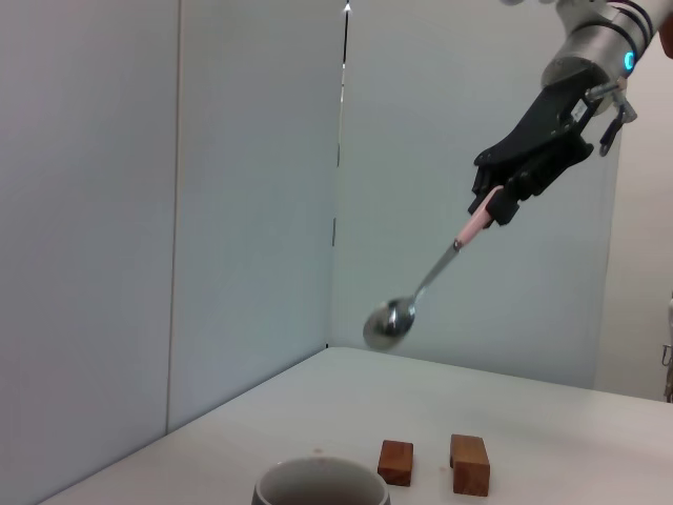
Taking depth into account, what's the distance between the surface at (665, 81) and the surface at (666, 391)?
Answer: 52.0 in
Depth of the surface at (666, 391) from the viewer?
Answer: 108.6 in
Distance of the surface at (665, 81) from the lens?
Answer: 107.7 in
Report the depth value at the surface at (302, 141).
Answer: 34.9 in
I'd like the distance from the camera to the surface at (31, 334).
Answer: 19.2 in
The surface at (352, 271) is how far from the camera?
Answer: 40.3 in
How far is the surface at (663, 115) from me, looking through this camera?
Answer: 108.1 in
